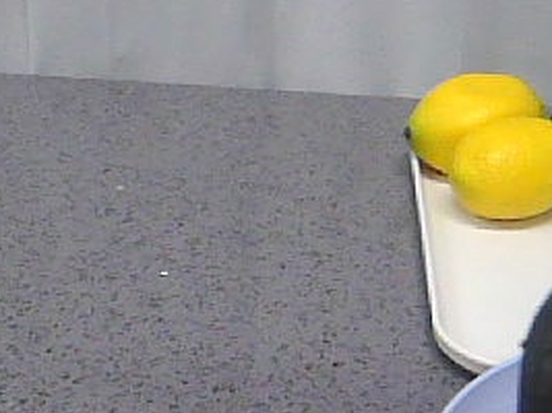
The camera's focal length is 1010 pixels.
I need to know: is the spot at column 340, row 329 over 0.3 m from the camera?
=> Yep.
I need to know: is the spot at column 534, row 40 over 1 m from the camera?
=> Nope.
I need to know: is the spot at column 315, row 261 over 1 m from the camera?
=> Nope.
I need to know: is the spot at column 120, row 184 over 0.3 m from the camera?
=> Yep.
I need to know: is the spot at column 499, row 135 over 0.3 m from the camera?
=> Yep.
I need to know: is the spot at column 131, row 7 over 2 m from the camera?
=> Nope.
